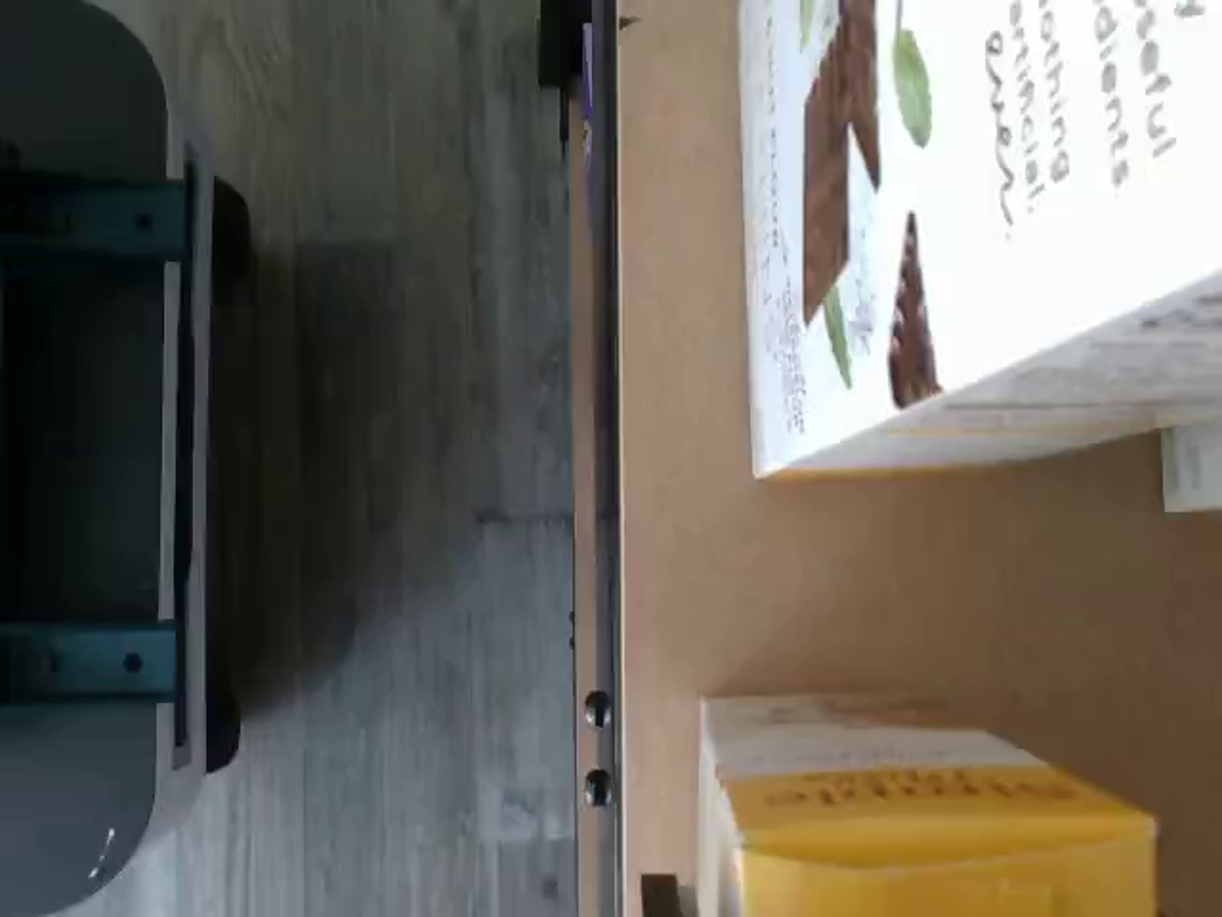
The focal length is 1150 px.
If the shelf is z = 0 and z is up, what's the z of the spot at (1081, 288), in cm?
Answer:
Its height is 16.5 cm.
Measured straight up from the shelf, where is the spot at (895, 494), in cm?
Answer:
Its height is 0.0 cm.
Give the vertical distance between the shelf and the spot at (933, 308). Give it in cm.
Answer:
Its height is 13.1 cm.
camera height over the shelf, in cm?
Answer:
It's 25.5 cm up.
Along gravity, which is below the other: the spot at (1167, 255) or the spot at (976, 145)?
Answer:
It's the spot at (976, 145).
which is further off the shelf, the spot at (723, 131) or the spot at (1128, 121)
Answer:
It's the spot at (1128, 121).
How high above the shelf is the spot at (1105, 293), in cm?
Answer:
Its height is 16.8 cm.
